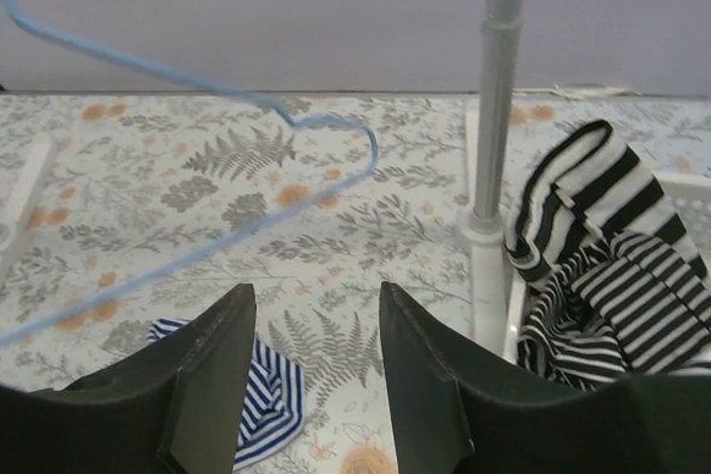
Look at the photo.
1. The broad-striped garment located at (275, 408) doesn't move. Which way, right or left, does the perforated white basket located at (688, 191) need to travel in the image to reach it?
left
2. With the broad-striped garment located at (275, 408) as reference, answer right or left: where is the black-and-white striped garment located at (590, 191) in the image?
right
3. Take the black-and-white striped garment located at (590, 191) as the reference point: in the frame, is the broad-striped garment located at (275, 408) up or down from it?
down
